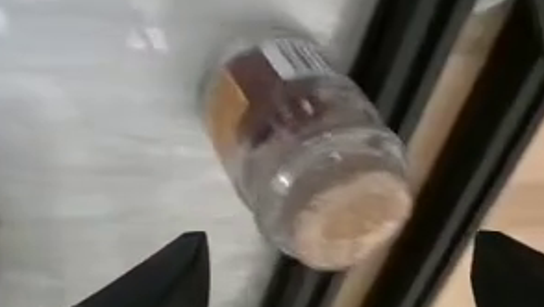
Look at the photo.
Report the depth value at the small round jar at (302, 150). (Unit: cm) Use a full sentence.
=> The picture puts the small round jar at (302, 150) at a depth of 13.3 cm.
Camera-wise, the spot at pixel (158, 41) or the spot at pixel (191, 282), which is closer? Use a full sentence.
=> Between the spot at pixel (158, 41) and the spot at pixel (191, 282), the one that comes first in depth is the spot at pixel (191, 282).
Out of the spot at pixel (12, 224) and the spot at pixel (43, 8), which is closer in? Use a full sentence.
=> Comparing how far the spot at pixel (12, 224) and the spot at pixel (43, 8) are from the camera, the nearer is the spot at pixel (43, 8).
What distance is there between the spot at pixel (12, 224) and the spot at pixel (189, 91)? (Unit: cm) Use a full sentence.
=> The spot at pixel (12, 224) and the spot at pixel (189, 91) are 6.5 cm apart.
